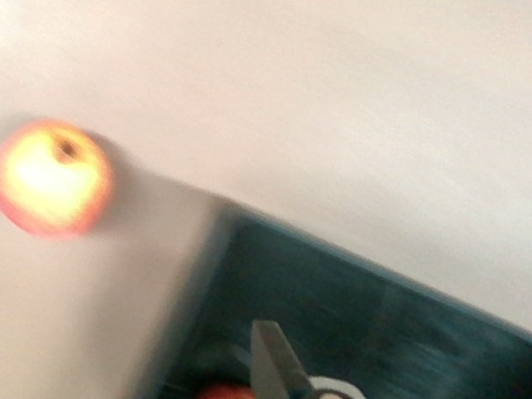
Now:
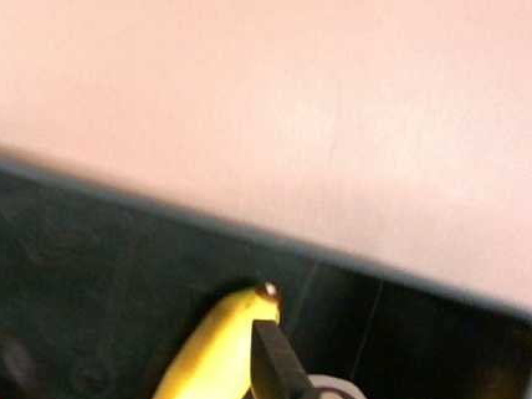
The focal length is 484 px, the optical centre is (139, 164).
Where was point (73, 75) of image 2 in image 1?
[364, 178]
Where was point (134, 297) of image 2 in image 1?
[378, 347]
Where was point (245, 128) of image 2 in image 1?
[488, 236]
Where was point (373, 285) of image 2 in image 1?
out of view
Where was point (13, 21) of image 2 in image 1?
[325, 132]
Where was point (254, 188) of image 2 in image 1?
[486, 281]
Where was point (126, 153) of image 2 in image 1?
[392, 241]
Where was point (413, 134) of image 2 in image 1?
out of view
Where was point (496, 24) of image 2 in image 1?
out of view
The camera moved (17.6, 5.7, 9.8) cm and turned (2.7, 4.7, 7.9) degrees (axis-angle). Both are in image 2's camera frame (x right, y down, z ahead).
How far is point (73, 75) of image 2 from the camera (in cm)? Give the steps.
Same point in image 1: (364, 178)
Lens distortion: small
With the camera's turn undone = (364, 178) rotated by (-2.7, -4.7, -7.9) degrees = (319, 173)
Shift in x = 319 - 73 = 246 px
Pixels from centre = 319 - 139 = 180 px
Depth = (focal length × move right - pixels from centre × move ahead) / shift = (484 × 17.6 - 180 × 9.8) / 246 = (8518.4 - 1764) / 246 = 6754.4 / 246 = 27.5 cm
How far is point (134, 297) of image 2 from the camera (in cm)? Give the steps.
Same point in image 1: (378, 347)
Lens distortion: small
With the camera's turn undone = (378, 347) rotated by (-2.7, -4.7, -7.9) degrees = (358, 334)
Shift in x = 358 - 134 = 224 px
Pixels from centre = 358 - 139 = 219 px
Depth = (focal length × move right - pixels from centre × move ahead) / shift = (484 × 17.6 - 219 × 9.8) / 224 = (8518.4 - 2146.2) / 224 = 6372.2 / 224 = 28.4 cm
